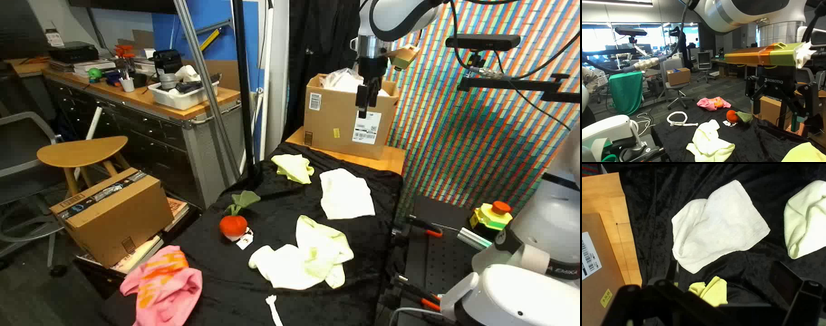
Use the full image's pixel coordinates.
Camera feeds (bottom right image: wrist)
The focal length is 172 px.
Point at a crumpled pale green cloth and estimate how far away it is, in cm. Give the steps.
Location: (818, 218)
Endpoints: (812, 182), (812, 252)
Size in pixels = 252 - 182 = 70 px
True size: about 18.3 cm
Depth = focal length * true size / size in pixels = 172 * 18.3 / 70 = 45.0 cm
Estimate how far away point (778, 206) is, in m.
0.464
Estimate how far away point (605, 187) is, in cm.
50.1
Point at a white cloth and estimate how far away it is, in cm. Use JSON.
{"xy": [720, 228], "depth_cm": 45.5}
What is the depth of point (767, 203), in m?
0.465
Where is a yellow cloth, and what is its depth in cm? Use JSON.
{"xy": [715, 295], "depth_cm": 51.1}
